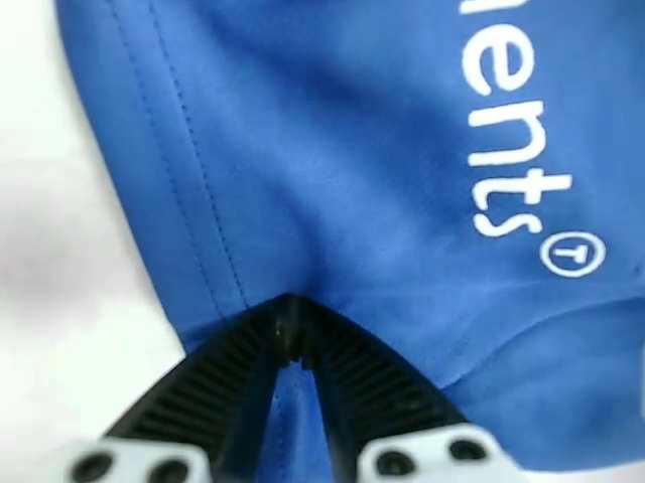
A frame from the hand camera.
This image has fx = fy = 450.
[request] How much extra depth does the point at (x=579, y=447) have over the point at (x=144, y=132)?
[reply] 35 millimeters.
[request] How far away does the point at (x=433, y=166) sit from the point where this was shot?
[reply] 105 millimeters.
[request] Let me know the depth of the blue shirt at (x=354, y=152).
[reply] 105 millimeters.
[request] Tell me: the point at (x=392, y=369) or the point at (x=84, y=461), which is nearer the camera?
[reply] The point at (x=84, y=461).
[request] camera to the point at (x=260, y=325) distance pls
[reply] 113 millimeters.
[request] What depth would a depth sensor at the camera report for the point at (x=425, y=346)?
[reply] 124 millimeters.
